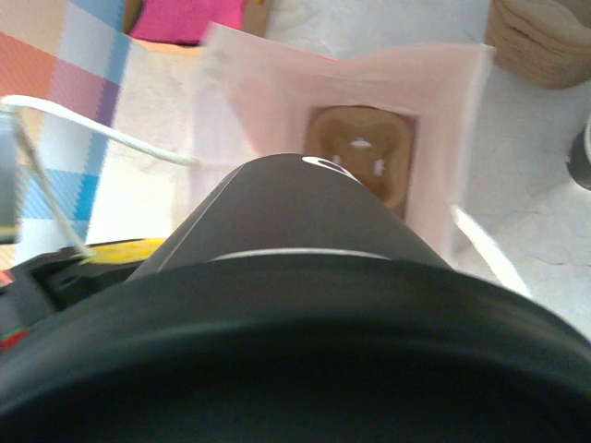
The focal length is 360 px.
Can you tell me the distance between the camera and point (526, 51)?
11.30 inches

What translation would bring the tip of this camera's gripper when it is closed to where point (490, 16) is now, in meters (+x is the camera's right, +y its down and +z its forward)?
(0.163, -0.205, 0.203)

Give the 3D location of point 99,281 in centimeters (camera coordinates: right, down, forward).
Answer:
(-7.4, 2.2, 13.8)

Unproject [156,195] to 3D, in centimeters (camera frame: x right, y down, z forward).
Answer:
(-21.0, -4.3, 56.5)

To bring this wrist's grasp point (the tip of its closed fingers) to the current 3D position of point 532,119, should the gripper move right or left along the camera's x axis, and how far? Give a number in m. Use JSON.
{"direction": "right", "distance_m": 0.245}

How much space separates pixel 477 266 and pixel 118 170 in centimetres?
54.8

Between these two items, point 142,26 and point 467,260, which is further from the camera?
point 142,26

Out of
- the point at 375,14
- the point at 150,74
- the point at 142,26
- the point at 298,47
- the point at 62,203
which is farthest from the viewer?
the point at 62,203

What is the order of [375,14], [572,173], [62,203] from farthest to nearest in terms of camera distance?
1. [62,203]
2. [375,14]
3. [572,173]

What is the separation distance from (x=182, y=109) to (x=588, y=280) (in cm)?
54.6

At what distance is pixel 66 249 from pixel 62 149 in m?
0.543

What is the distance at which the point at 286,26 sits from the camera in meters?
0.483

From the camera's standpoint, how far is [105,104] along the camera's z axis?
65.5cm

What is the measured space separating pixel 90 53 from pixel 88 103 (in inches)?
3.26

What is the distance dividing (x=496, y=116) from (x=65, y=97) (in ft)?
2.065

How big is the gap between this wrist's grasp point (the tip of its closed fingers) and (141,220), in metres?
0.541

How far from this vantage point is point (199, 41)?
1.570ft

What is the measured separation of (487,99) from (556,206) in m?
0.131

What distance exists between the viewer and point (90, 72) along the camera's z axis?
61.3cm

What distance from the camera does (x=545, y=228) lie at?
14.19 inches

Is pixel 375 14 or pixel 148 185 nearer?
pixel 375 14

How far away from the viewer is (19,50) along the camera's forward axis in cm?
51.5

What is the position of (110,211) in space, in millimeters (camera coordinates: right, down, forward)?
(-304, -19, 606)

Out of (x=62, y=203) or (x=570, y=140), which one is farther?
(x=62, y=203)

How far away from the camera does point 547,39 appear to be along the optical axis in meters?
0.259

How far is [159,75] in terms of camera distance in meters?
0.570
